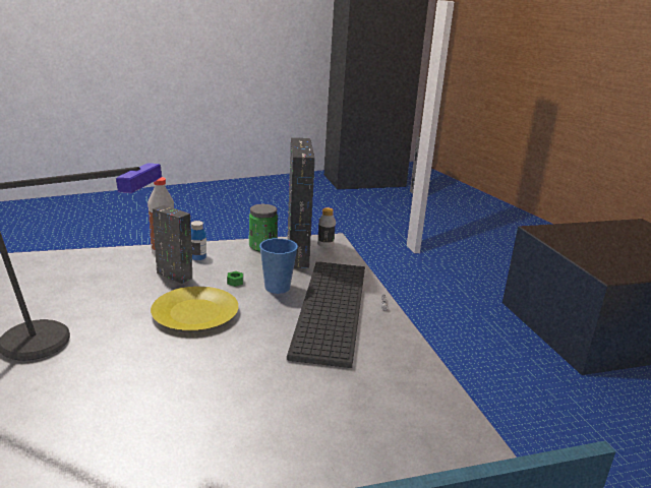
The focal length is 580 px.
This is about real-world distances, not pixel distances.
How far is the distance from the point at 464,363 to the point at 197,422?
1.50 meters

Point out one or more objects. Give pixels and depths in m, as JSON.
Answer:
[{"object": "bottle", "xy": [327, 229], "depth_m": 1.626}, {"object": "box", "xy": [173, 243], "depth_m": 1.373}]

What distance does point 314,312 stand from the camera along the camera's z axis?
4.213ft

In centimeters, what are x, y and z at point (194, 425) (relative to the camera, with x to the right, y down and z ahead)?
(-21.7, 30.1, 96.3)

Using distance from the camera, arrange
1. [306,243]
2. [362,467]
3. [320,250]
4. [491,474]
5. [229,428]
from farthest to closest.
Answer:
[320,250] > [306,243] > [229,428] > [362,467] > [491,474]

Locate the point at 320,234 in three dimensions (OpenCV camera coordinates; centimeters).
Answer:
(-1.3, -2.7, 163.9)

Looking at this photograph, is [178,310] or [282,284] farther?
[282,284]

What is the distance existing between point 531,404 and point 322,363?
1223 millimetres

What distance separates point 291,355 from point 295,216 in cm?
43.3

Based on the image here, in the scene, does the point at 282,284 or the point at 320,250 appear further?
the point at 320,250

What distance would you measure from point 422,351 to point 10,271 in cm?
81.7

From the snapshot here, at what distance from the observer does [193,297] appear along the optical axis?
4.382 ft

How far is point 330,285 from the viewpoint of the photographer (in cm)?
140.6

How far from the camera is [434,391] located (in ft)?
3.54

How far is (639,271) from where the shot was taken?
2.19 metres

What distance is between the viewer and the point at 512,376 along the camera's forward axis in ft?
7.20

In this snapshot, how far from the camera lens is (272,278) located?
1.37m

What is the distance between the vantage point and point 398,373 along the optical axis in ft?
3.69
